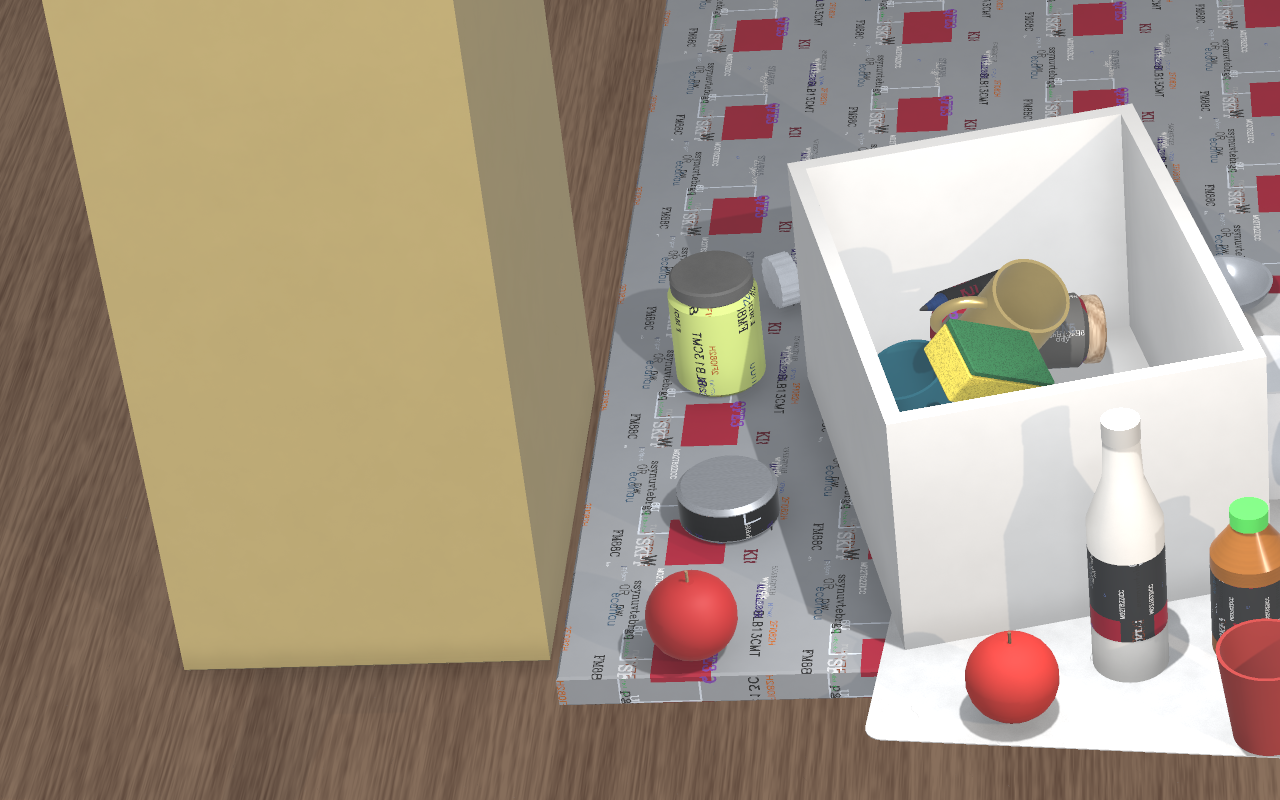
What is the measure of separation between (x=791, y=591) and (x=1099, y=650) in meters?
0.278

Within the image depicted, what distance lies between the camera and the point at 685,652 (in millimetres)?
3229

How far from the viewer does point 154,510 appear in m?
4.529

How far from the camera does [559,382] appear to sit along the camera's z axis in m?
4.747

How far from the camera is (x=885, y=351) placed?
340.3 centimetres

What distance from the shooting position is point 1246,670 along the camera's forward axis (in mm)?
3110

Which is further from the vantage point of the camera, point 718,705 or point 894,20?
point 718,705

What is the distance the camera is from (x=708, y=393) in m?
3.553

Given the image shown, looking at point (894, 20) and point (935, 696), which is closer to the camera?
point (935, 696)

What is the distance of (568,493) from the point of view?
15.703ft

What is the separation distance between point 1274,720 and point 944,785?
131.7 centimetres

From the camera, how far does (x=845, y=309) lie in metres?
3.254

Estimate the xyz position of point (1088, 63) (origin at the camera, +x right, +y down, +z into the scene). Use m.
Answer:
(0.436, -0.327, 3.964)

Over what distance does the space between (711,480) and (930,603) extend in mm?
265

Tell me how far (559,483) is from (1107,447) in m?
1.703

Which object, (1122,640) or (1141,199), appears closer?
(1122,640)

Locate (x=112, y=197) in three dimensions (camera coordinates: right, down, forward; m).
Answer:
(-0.556, -0.213, 4.294)

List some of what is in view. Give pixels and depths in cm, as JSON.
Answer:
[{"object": "can", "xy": [728, 499], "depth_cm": 337.5}, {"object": "bottle", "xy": [1244, 568], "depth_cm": 312.7}]
